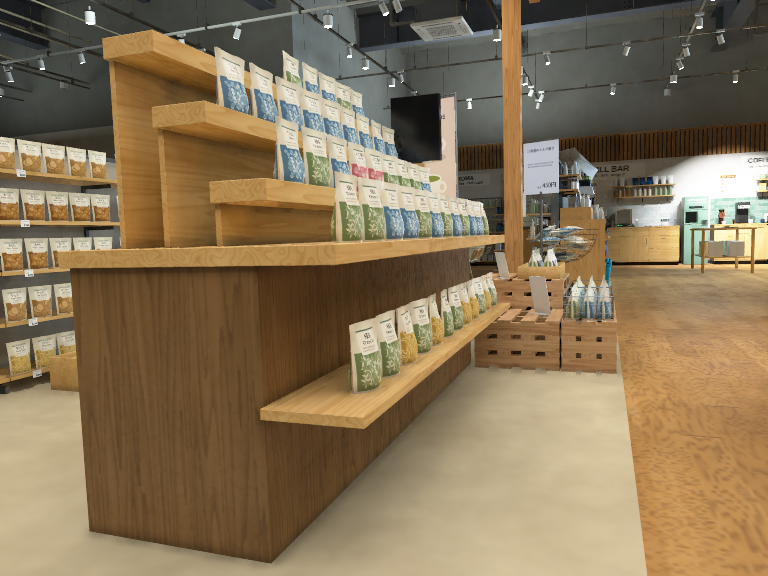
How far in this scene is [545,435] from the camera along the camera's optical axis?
2584mm

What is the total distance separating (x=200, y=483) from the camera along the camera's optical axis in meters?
1.683

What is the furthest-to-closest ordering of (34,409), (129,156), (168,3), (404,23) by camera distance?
(168,3) > (404,23) > (34,409) > (129,156)

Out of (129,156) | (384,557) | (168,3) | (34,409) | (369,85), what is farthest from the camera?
(369,85)

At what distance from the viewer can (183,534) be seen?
1.720 metres

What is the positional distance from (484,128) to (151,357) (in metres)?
14.984

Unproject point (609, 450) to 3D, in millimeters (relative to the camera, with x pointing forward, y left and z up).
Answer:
(2387, -886, -639)

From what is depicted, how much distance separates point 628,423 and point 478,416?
665 millimetres

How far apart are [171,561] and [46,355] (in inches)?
106.45

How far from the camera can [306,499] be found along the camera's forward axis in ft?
5.971

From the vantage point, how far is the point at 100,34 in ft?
38.346

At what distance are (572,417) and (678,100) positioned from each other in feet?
44.959

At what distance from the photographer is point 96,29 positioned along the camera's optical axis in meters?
11.709

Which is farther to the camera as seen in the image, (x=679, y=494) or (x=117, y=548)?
(x=679, y=494)

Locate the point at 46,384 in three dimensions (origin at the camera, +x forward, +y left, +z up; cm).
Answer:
(380.8, 211.5, -60.5)

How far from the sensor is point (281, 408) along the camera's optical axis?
5.154 ft

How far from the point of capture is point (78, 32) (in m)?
11.862

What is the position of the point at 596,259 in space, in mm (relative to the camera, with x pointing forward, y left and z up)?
(7823, -2736, 367)

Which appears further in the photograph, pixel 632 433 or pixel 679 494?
pixel 632 433

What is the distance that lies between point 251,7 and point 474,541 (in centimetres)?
1075.7

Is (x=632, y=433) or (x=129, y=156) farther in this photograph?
(x=632, y=433)

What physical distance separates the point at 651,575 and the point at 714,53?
15282 millimetres

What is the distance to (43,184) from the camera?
4.180 meters
